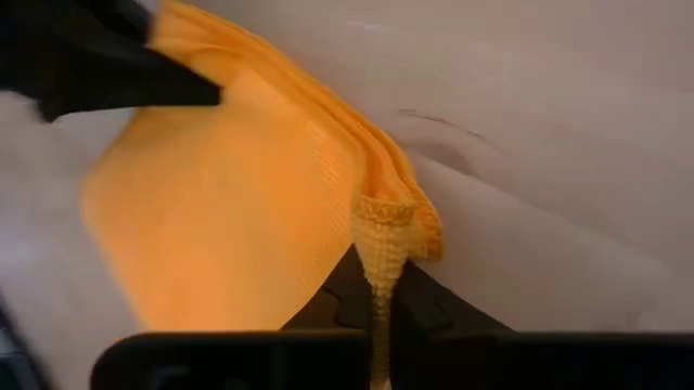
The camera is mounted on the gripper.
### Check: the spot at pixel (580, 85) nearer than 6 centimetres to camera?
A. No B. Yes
A

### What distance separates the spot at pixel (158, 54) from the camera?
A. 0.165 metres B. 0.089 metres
A

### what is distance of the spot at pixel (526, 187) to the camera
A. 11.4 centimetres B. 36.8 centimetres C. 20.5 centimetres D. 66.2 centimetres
A

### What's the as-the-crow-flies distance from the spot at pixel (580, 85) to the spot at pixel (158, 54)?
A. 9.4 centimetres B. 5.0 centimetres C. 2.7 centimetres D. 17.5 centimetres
D

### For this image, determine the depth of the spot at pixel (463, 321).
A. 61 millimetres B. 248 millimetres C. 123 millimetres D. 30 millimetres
A

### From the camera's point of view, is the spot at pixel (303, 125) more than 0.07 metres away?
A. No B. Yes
B

